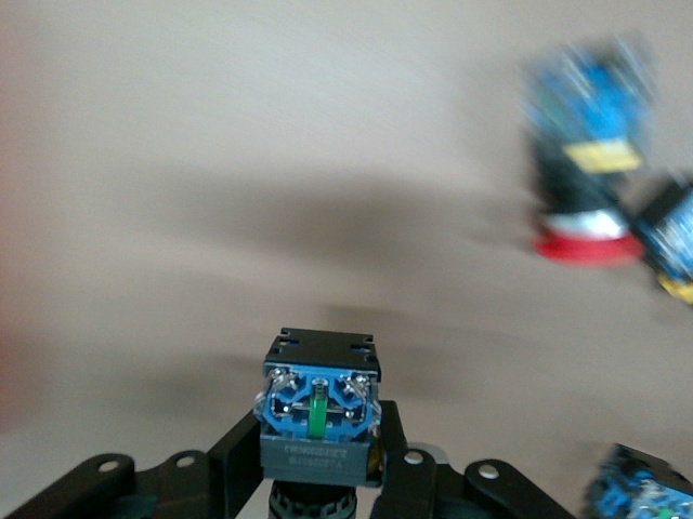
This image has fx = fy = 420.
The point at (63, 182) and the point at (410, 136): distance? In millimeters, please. Straight line: 154 mm.
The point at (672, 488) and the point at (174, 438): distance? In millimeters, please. Straight line: 253 mm.
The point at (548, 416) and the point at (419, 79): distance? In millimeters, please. Straight line: 183 mm.
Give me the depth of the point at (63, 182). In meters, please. The depth is 0.184 m.
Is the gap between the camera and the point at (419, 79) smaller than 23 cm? Yes.
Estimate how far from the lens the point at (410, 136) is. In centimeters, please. Estimated at 18.2 cm.
